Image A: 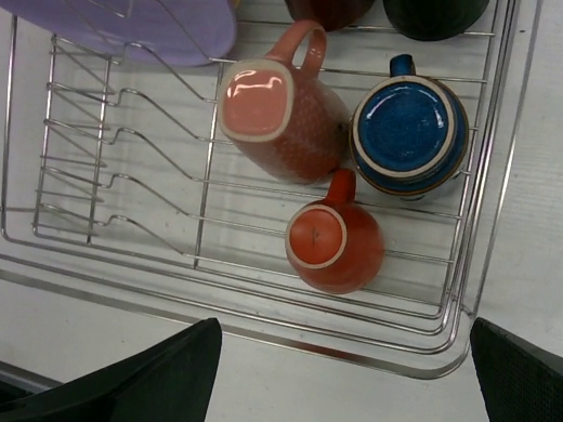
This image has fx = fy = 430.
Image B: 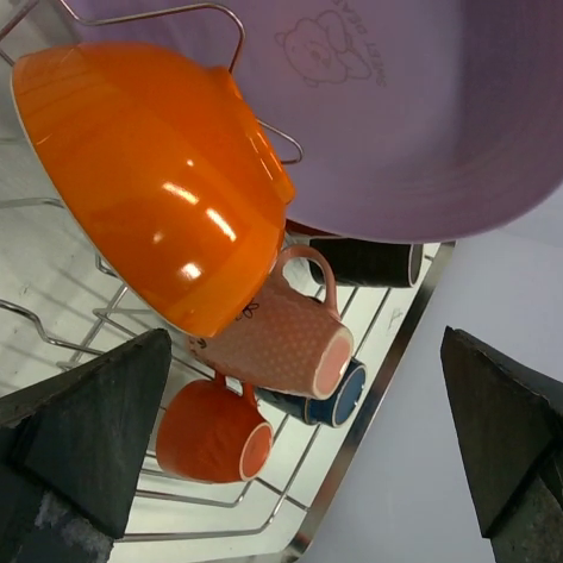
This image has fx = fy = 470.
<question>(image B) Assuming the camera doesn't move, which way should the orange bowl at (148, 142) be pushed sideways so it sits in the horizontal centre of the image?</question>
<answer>right</answer>
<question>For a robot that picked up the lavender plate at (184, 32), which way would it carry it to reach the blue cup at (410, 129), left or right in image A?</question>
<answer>right</answer>
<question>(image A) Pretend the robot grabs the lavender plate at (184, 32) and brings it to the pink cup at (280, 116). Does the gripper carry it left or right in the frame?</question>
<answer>right</answer>
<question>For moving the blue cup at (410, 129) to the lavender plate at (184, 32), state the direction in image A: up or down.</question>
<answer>up</answer>
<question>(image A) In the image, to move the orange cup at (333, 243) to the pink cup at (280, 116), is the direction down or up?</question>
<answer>up</answer>
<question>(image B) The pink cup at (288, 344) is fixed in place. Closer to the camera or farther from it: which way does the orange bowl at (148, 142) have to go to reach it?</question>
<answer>farther</answer>
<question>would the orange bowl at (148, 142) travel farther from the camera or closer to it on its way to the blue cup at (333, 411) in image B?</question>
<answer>farther</answer>
